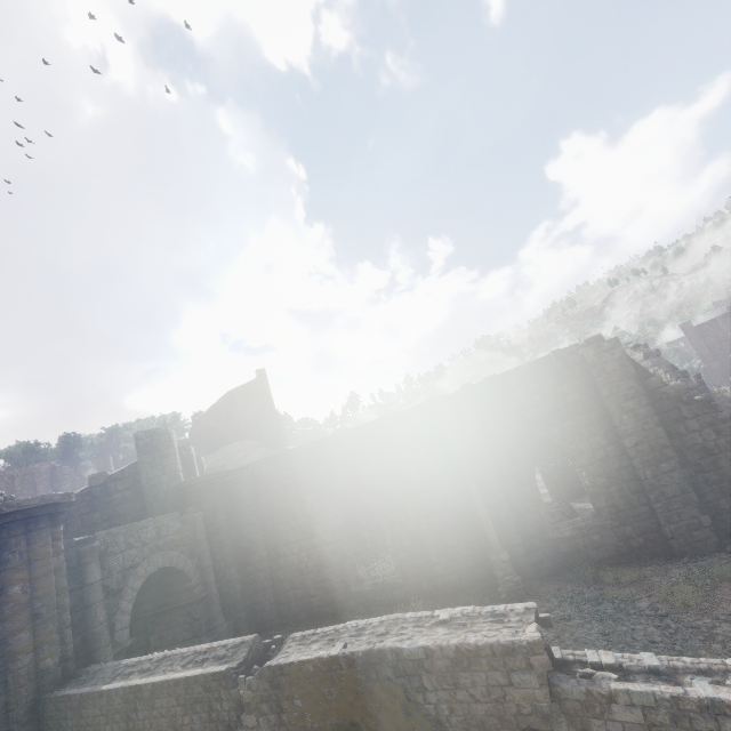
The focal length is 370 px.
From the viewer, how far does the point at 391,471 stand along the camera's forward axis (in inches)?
567

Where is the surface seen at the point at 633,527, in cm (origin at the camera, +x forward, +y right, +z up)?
(1207, 885, -534)

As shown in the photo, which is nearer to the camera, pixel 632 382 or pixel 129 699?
pixel 129 699

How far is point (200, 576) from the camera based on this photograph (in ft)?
43.3

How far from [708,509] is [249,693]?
1409cm

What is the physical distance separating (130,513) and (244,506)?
4.40 m

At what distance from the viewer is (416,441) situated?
566 inches

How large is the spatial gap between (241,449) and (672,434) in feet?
130

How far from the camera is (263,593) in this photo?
1451 centimetres

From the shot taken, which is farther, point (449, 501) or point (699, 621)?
point (449, 501)

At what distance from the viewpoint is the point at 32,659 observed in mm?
7703

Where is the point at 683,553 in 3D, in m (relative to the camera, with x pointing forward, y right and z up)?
(11.39, 9.91, -5.86)

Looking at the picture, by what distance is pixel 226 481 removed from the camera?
15.9 m

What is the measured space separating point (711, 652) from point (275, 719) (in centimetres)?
821

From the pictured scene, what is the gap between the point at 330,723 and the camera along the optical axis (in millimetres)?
4965

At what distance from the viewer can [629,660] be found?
4.56 m

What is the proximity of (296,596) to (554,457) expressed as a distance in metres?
16.1

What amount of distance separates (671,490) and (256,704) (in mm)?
13125

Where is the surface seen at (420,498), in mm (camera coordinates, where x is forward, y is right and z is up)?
(13906, 2108, -5063)

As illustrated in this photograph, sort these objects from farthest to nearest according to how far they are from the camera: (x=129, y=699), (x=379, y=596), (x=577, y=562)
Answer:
(x=379, y=596) > (x=577, y=562) > (x=129, y=699)

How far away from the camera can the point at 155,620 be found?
508 inches

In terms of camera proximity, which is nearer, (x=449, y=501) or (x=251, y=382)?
(x=449, y=501)

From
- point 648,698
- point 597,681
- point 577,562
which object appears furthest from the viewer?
point 577,562
